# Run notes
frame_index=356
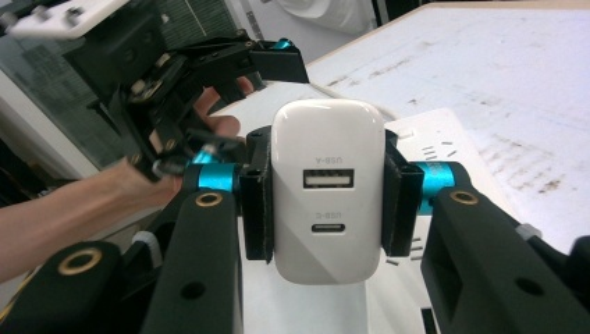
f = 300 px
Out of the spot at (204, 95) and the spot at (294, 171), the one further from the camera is the spot at (204, 95).
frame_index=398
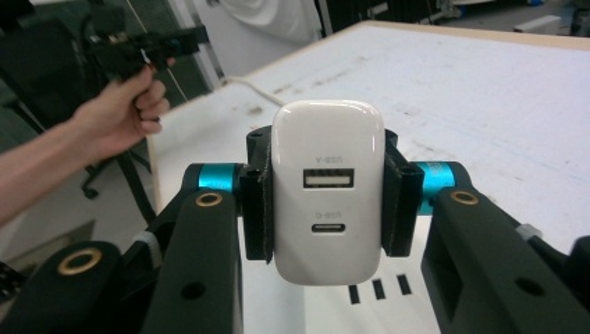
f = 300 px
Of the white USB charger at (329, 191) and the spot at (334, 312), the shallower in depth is the white USB charger at (329, 191).
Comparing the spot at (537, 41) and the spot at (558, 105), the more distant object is the spot at (537, 41).
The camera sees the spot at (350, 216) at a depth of 9.3 centimeters.
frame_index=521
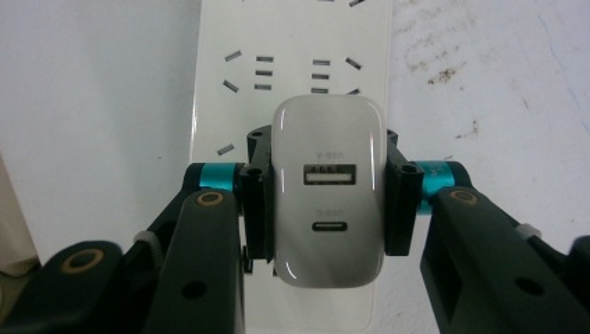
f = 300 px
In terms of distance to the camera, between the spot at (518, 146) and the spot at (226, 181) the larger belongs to the spot at (518, 146).
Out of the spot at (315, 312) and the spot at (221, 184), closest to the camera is the spot at (221, 184).
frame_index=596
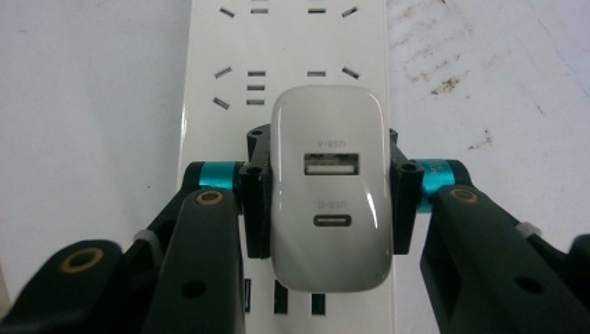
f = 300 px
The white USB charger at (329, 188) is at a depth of 8.6 centimeters.
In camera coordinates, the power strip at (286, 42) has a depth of 12.9 centimeters.
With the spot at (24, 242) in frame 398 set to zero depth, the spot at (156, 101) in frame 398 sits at -138.6 centimeters.
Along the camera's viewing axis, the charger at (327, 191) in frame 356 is 9.2 centimeters out.
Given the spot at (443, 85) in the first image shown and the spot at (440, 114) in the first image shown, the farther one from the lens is the spot at (443, 85) in the first image shown.
